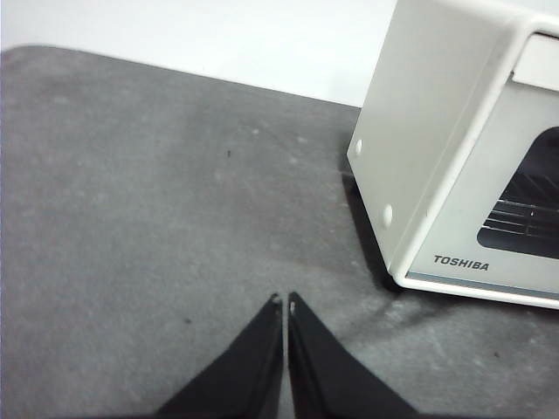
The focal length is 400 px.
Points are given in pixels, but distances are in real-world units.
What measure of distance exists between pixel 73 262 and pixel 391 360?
0.728ft

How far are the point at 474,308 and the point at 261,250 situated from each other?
177mm

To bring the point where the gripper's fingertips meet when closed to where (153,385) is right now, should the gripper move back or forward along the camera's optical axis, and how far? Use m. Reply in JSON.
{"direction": "forward", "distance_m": 0.089}

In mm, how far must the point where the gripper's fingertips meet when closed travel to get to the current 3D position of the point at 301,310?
19

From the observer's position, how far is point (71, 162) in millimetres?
371

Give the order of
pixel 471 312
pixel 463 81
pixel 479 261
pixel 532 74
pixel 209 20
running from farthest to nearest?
pixel 209 20, pixel 471 312, pixel 479 261, pixel 463 81, pixel 532 74

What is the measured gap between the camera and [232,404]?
2.69 inches

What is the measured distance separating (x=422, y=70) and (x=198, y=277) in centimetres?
21.7

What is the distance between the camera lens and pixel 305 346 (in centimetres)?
8.6

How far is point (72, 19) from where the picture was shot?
2.029 ft

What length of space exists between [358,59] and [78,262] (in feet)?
1.79

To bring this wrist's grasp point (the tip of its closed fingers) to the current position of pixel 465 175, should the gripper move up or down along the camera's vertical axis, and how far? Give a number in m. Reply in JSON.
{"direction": "up", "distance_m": 0.050}

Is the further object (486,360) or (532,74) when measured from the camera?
(486,360)

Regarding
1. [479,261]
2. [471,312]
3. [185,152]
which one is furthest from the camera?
[185,152]

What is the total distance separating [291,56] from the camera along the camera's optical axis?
652mm

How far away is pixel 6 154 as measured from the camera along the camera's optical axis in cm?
36.0

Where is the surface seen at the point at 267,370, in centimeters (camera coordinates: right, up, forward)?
(-0.4, -3.3, 8.2)

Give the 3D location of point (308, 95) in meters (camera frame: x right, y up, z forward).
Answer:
(0.039, 0.199, 0.689)

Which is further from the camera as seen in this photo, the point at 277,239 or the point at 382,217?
the point at 277,239

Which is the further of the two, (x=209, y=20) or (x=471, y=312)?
(x=209, y=20)

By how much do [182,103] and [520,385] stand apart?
1.604 feet

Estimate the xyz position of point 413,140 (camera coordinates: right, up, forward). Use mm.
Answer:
(90, 50, 282)

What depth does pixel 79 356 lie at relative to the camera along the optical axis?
0.22 m

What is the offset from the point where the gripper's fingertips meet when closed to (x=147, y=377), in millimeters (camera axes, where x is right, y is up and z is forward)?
(-76, -61, 91)

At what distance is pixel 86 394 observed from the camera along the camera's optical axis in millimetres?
201

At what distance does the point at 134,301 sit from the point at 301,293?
4.53 inches

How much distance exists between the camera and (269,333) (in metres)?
0.09
